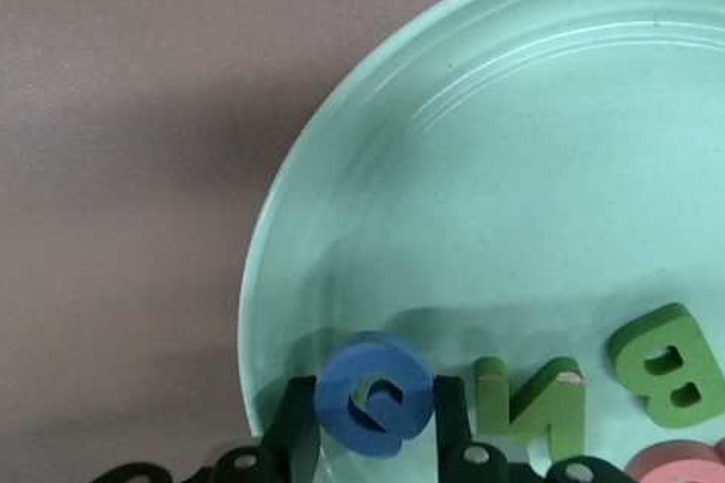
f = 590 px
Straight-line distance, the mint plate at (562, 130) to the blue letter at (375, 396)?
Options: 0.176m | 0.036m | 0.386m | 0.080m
0.080m
